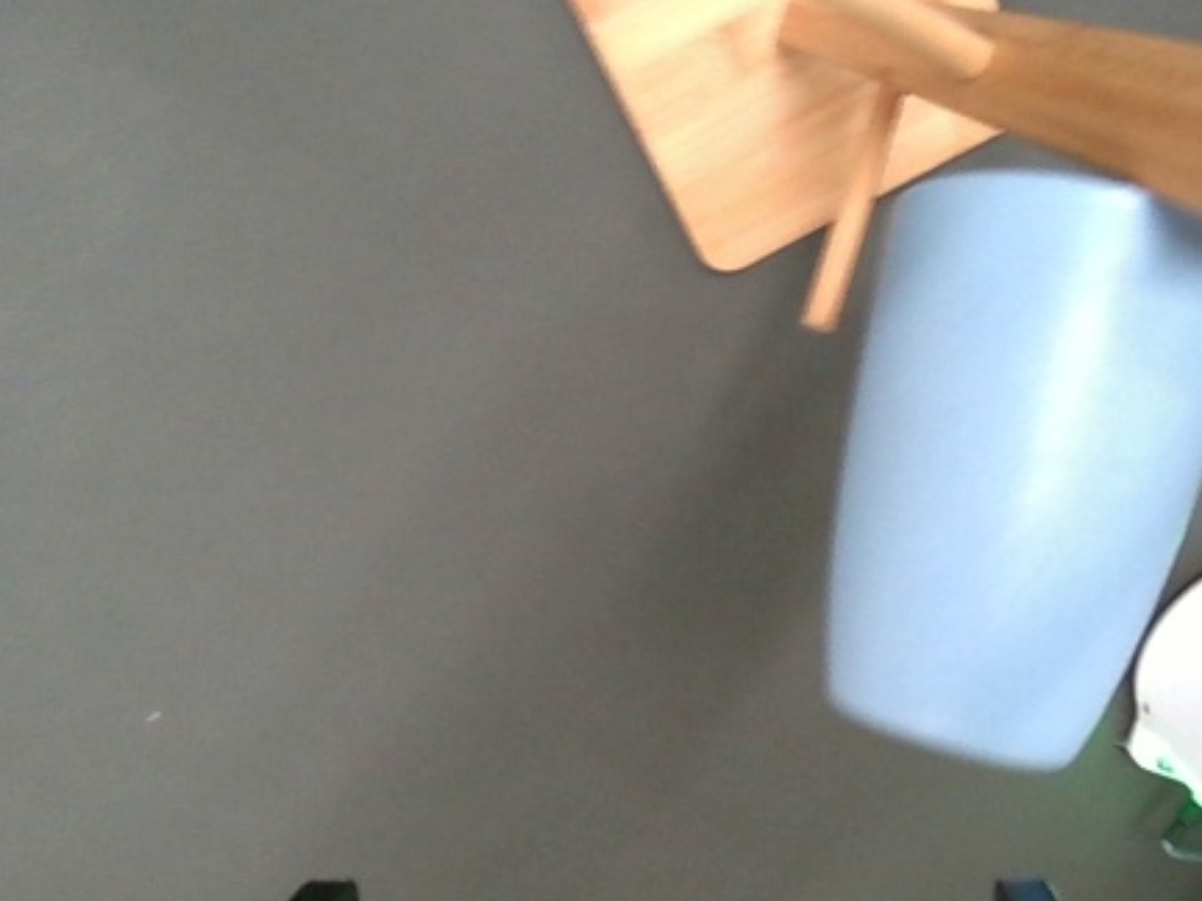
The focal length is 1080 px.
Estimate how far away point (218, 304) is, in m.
0.468
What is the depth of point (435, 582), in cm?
55.0
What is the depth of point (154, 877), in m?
0.608
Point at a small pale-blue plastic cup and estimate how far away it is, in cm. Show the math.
Position in the image: (1064, 318)
Edge pixels: (953, 750), (1097, 179)
Span in pixels = sqrt((1097 - 953)^2 + (750 - 179)^2) = 589 px
True span ≈ 10.8 cm
Distance from the camera = focal length * true span / span in pixels = 1080 * 10.8 / 589 = 19.8 cm
